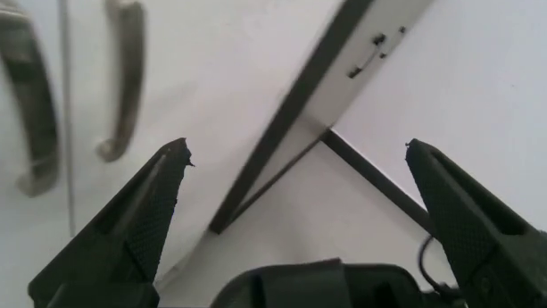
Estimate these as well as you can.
[request] Is the distance from the camera to point (370,182) smaller than the distance from the camera to point (459,141)? Answer yes or no.
[reply] no
[request] closer one? point (476,225) / point (364,237)
[reply] point (476,225)
[request] Report the point-to-point distance between point (370,182) and point (443,38). I need it in centimetres.
[reply] 70.8 cm
[request] Point (396,234): more than 59 cm from the lens or not? Answer yes or no.
[reply] yes
